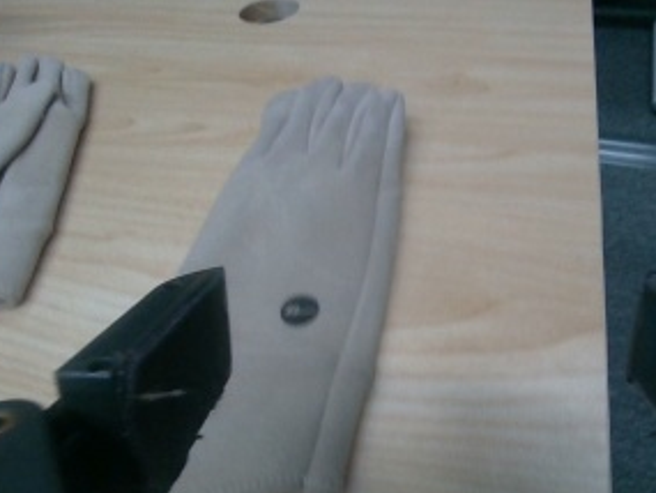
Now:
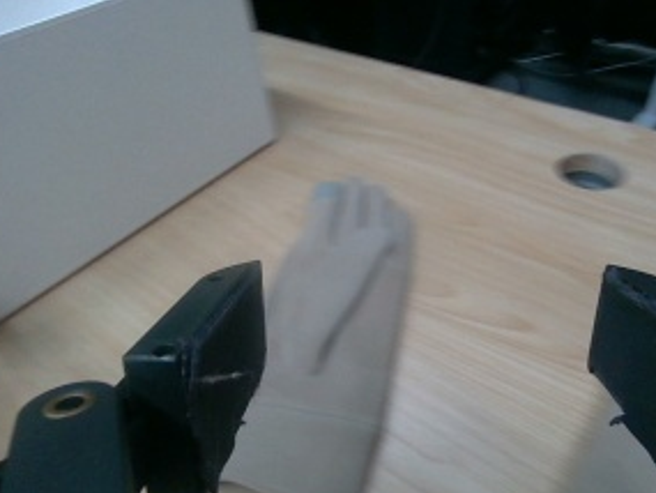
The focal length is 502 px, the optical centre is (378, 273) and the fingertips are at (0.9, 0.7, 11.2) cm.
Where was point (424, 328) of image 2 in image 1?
[102, 153]
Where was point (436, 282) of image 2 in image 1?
[117, 119]
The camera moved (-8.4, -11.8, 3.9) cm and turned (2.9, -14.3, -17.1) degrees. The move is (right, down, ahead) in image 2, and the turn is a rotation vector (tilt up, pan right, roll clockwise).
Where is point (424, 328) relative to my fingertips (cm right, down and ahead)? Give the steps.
In image 1: (102, 153)
Lens distortion: small
Corrected for the turn = (102, 153) rotated by (-2.9, 14.3, 17.1) degrees = (287, 138)
Shift in y = 138 - 328 = -190 px
Pixels from centre = 138 - 273 = -135 px
Depth = (focal length * move down - pixels from centre * move ahead) / shift = (502 * (-11.8) - (-135) * 3.9) / (-190) = (-5923.6 - (-526.5)) / (-190) = -5397.1 / (-190) = 28.4 cm
Right of the camera = (x - centre x) * depth / focal length = (424 - 378) * 28.4 / 502 = 2.6 cm
Down from the camera = (y - centre y) * depth / focal length = (328 - 273) * 28.4 / 502 = 3.1 cm
Offset = (right, down, depth) - fingertips = (2.6, 3.1, 28.4) - (0.9, 0.7, 11.2) = (1.7, 2.4, 17.2) cm
Between the fingers? no
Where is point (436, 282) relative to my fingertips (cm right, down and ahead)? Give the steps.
In image 1: (117, 119)
Lens distortion: small
Corrected for the turn = (117, 119) rotated by (-2.9, 14.3, 17.1) degrees = (308, 111)
Shift in y = 111 - 282 = -171 px
Pixels from centre = 111 - 273 = -162 px
Depth = (focal length * move down - pixels from centre * move ahead) / shift = (502 * (-11.8) - (-162) * 3.9) / (-171) = (-5923.6 - (-631.8)) / (-171) = -5291.8 / (-171) = 30.9 cm
Right of the camera = (x - centre x) * depth / focal length = (436 - 378) * 30.9 / 502 = 3.6 cm
Down from the camera = (y - centre y) * depth / focal length = (282 - 273) * 30.9 / 502 = 0.6 cm
Offset = (right, down, depth) - fingertips = (3.6, 0.6, 30.9) - (0.9, 0.7, 11.2) = (2.7, -0.1, 19.7) cm
Between the fingers? no
